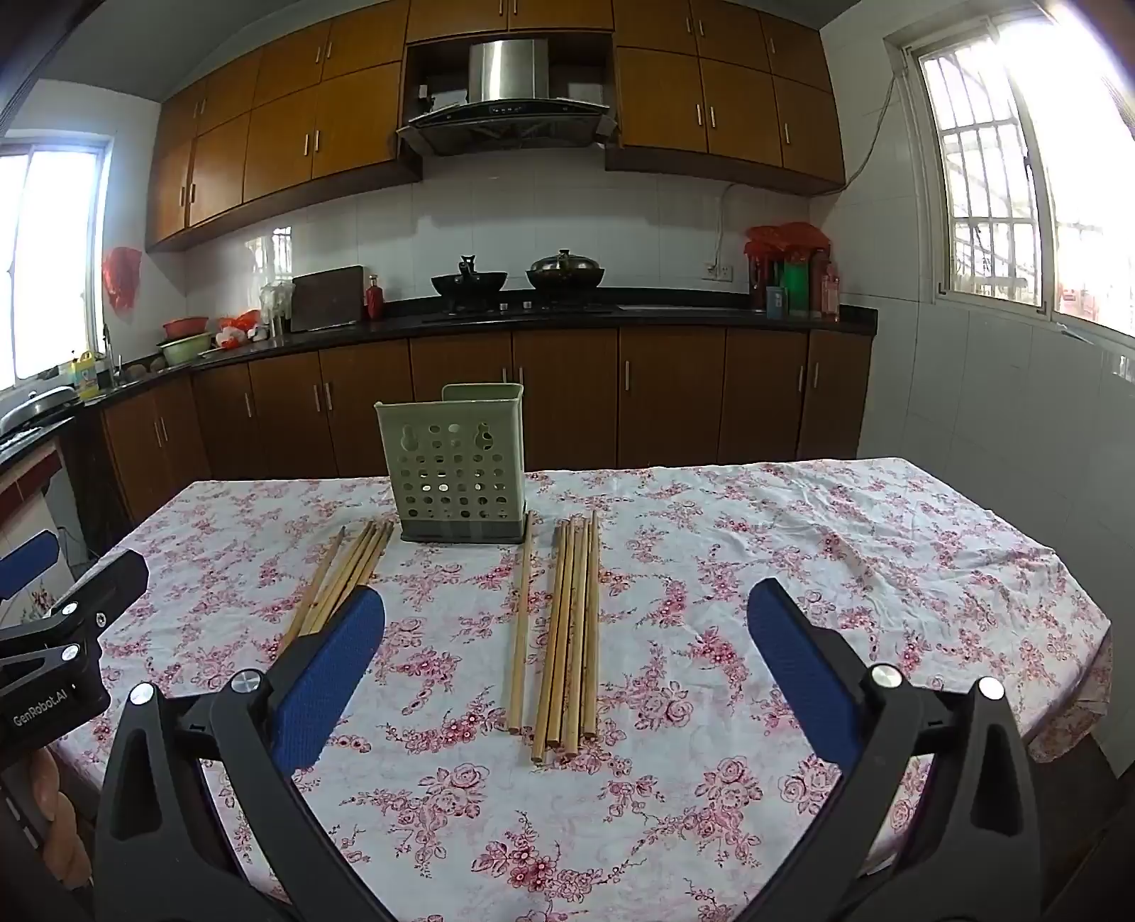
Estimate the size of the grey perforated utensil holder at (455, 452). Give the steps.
Real span ≈ 15.6 cm
Opposite edges: (448, 385), (452, 542)
Apparent span = √((452 − 448)² + (542 − 385)²) = 157 px
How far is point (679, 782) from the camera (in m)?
0.18
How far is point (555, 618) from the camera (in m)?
0.31
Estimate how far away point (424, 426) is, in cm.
37.4
